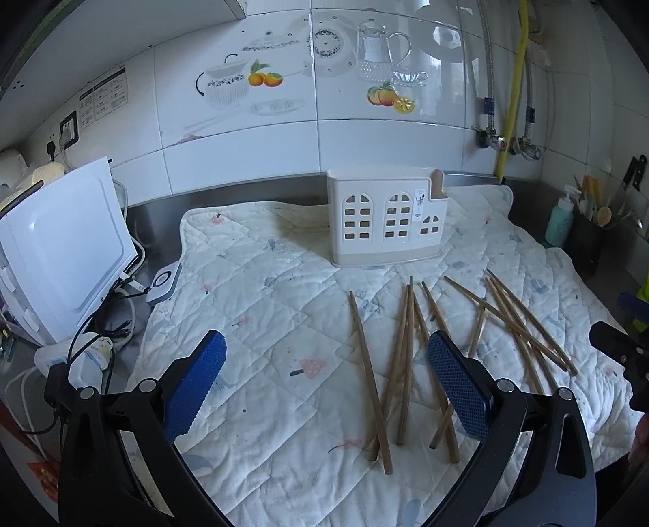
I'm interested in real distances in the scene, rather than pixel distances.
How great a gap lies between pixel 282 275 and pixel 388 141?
0.338m

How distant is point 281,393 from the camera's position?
217mm

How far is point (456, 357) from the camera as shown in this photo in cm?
8.4

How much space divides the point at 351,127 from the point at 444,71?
0.833 feet

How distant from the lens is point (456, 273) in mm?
363

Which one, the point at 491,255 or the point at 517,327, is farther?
the point at 491,255

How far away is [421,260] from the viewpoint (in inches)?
15.67

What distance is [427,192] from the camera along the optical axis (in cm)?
33.9

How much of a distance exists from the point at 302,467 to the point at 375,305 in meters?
0.215

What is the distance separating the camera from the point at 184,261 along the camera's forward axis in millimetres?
432

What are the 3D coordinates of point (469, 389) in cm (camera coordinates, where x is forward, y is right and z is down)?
(6.8, 4.9, 4.4)

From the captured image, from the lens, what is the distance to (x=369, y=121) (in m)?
0.430

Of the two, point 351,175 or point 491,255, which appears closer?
point 351,175

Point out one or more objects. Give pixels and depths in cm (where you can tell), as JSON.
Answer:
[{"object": "white quilted mat", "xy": [264, 324], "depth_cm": 29.6}, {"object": "power strip", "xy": [89, 357]}, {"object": "cream house-shaped utensil holder", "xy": [390, 219], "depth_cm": 35.6}, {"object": "white appliance", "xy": [65, 251]}]

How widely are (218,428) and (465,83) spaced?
71.3 cm

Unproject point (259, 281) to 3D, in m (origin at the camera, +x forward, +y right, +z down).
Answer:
(0.368, -0.102, 0.030)

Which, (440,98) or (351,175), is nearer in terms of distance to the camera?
(351,175)

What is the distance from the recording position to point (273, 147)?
0.442m
